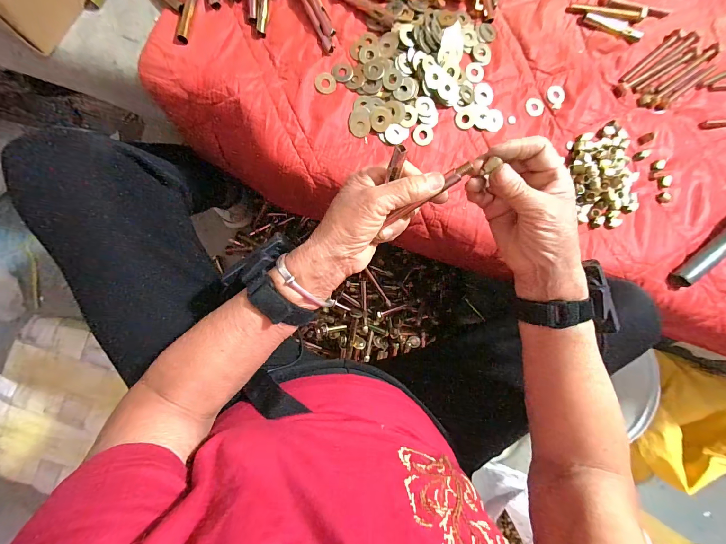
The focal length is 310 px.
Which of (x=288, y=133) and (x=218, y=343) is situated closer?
(x=218, y=343)

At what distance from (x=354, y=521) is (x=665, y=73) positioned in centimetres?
65.5

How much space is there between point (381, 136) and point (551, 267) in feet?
0.79

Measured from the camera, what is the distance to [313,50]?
365 mm

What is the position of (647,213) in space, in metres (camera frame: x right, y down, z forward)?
(0.386, -0.080, 0.420)

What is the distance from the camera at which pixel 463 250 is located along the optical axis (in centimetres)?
41.0

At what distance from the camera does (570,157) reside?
40.5 cm

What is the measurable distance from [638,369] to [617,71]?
0.56 metres

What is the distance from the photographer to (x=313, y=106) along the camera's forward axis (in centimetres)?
36.2

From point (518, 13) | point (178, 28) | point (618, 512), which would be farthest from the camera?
point (518, 13)

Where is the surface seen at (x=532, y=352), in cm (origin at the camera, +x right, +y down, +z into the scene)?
(16.9, 8.0, 31.1)

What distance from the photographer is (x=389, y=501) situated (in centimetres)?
22.0

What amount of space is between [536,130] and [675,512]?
4.410 feet

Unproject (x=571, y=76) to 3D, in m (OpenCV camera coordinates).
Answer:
(0.277, -0.261, 0.412)

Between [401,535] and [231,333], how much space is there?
19.2cm

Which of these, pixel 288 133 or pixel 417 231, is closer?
pixel 288 133

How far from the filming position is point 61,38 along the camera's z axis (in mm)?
342

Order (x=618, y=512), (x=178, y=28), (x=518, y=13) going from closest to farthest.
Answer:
(x=618, y=512) < (x=178, y=28) < (x=518, y=13)

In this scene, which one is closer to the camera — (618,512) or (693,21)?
(618,512)

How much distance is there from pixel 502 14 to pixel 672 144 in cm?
29.4

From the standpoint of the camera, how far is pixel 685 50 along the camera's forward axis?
42.9 centimetres

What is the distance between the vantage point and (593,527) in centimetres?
23.4

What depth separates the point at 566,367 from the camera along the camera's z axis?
284 millimetres
